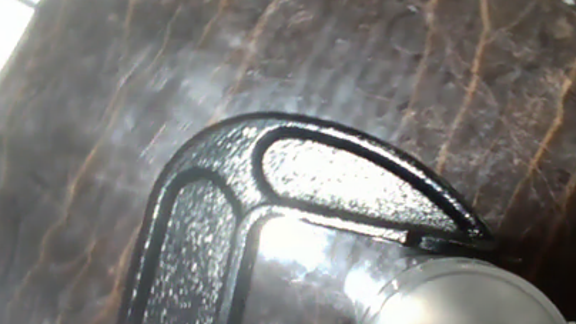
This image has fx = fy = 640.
Operator: I want to know how far the surface at x=402, y=109 is from the camera. In cm, please. Round it.
Robot: The depth is 27 centimetres.
Operator: camera to the surface at x=298, y=183 distance pls
In cm, please. Round it.
Robot: 26 centimetres.
Operator: Would you say the surface at x=539, y=264 lies more than 10 centimetres from where the camera is?
Robot: Yes
Operator: For the log: distance between the surface at x=60, y=66 and the surface at x=402, y=109? In cm, please. Round it.
Robot: Approximately 14 centimetres.
Operator: So how far away from us is the surface at x=506, y=220 in this picture? In cm, please. Round it.
Robot: Its depth is about 26 centimetres.
Operator: the depth at the surface at x=60, y=66? In cm, please. Round it.
Robot: Depth: 29 centimetres.
Operator: Tell me how far into the scene the surface at x=552, y=280 sits, measured from the camera. In cm, please. Round it.
Robot: It's about 26 centimetres away.
